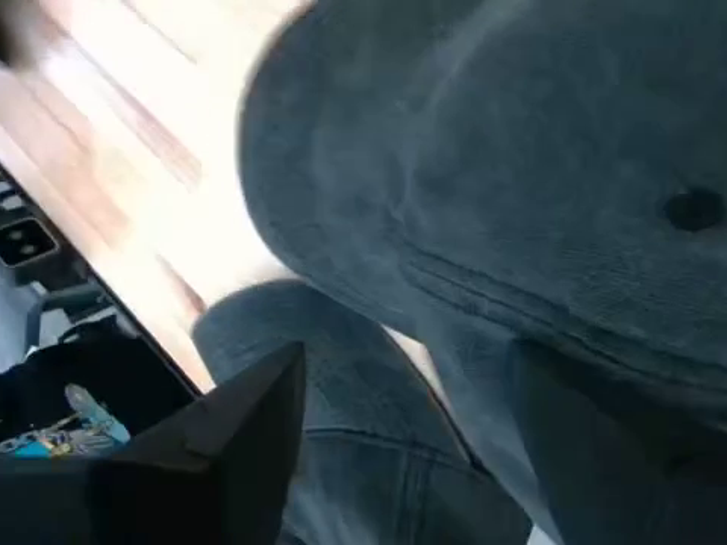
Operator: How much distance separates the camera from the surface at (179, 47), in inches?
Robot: 9.5
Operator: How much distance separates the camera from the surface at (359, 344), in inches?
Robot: 9.6
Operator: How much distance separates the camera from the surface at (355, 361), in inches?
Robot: 9.5
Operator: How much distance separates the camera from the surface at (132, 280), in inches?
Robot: 14.8
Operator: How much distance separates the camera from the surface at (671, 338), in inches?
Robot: 3.9
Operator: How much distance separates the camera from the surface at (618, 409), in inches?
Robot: 2.8
